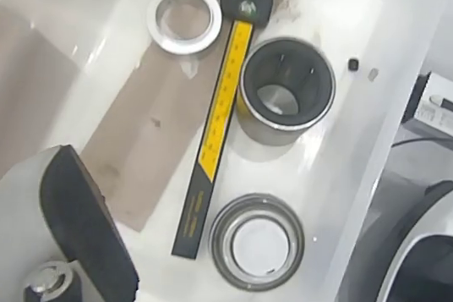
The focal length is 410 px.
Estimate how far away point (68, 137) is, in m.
0.261
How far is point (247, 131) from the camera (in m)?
0.265
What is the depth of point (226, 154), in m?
0.273
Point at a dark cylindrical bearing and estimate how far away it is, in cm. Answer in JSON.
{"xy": [285, 79], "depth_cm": 26.6}
